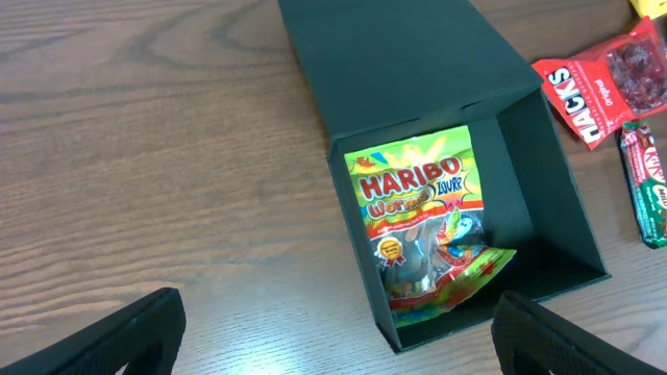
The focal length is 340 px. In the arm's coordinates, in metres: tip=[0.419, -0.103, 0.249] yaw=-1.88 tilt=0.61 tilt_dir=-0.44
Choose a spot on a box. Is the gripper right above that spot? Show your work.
Box: pixel (415, 72)
Where the gripper would land: (312, 255)
Offset right in the picture ≈ 0.090 m
Offset up in the picture ≈ 0.171 m
Picture right, in the arm's axes = (cos(yaw), sin(yaw)) = (cos(-1.88), sin(-1.88)) = (-0.304, -0.953)
Picture up, in the arm's axes = (-sin(yaw), cos(yaw)) = (0.953, -0.304)
Move = offset right × picture right + offset up × picture up = 0.090 × (-0.304, -0.953) + 0.171 × (0.953, -0.304) = (0.136, -0.138) m
Target = tip + move = (0.419, -0.103) + (0.136, -0.138) = (0.555, -0.241) m
Length of the move = √(0.136² + (-0.138)²) = 0.194 m
Lined up (within 0.02 m)? 0.194 ≥ 0.02, so no
